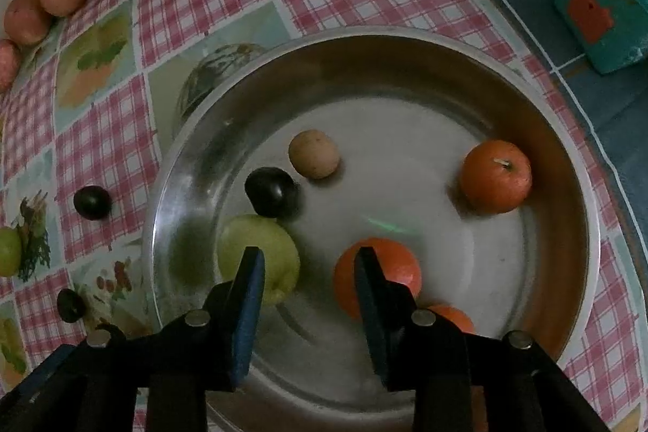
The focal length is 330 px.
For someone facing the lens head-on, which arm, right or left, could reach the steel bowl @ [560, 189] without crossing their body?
left
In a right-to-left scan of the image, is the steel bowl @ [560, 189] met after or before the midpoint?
before
